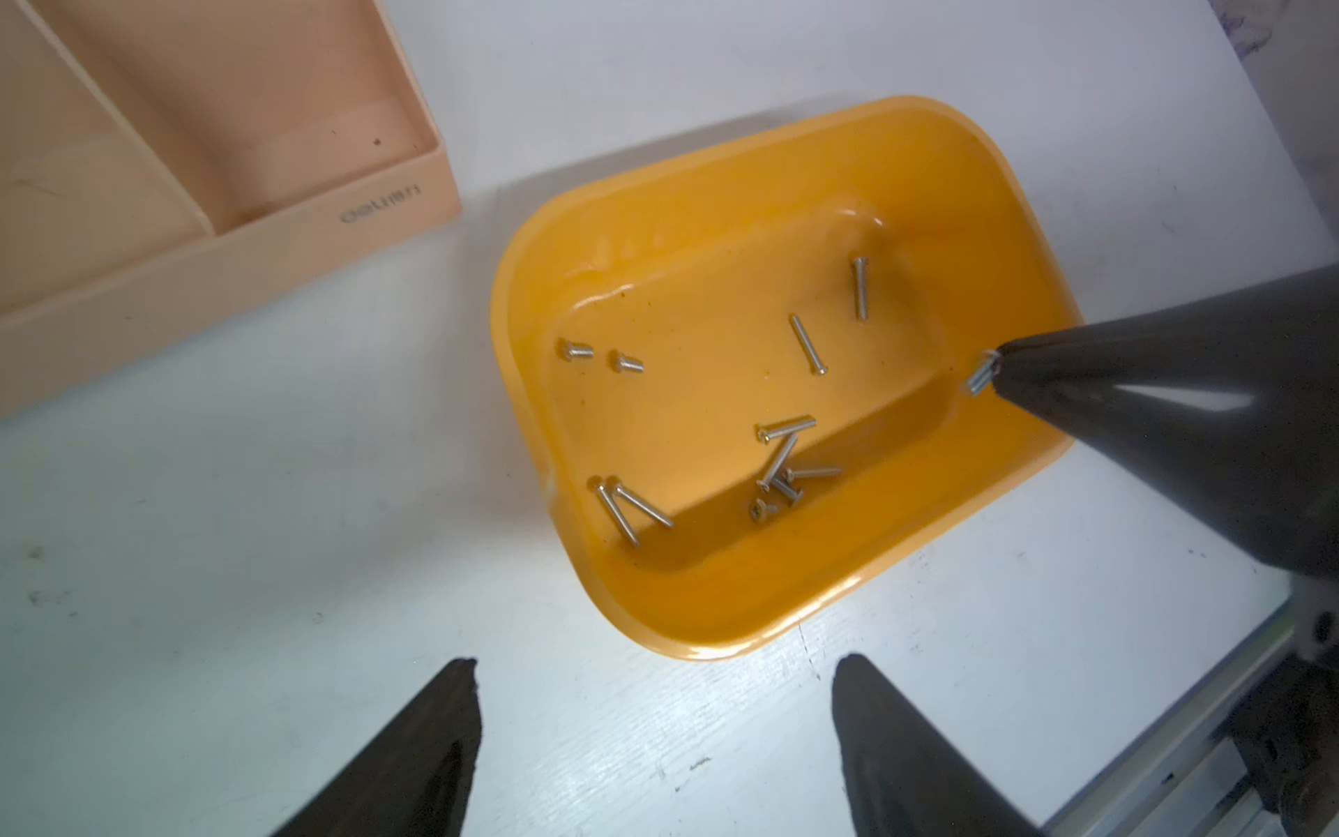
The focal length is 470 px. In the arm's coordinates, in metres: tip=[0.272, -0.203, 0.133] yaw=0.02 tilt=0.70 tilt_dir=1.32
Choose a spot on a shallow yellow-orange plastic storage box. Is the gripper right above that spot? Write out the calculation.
Shallow yellow-orange plastic storage box: pixel (724, 181)
Spot straight below the gripper: (621, 617)
Error right in the picture ≈ 0.043 m
Error up in the picture ≈ 0.159 m
Picture right, in the arm's axes = (cos(yaw), sin(yaw)) = (cos(0.02), sin(0.02)) = (1.000, 0.020)
Picture up, in the arm's axes = (-sin(yaw), cos(yaw)) = (-0.020, 1.000)
Move = error right × picture right + error up × picture up = 0.043 × (1.000, 0.020) + 0.159 × (-0.020, 1.000) = (0.040, 0.160) m
Goal = tip + move = (0.272, -0.203) + (0.040, 0.160) = (0.312, -0.043) m
Distance to move = √(0.040² + 0.160²) = 0.165 m
Lined up (within 0.02 m)? 0.165 ≥ 0.02, so no
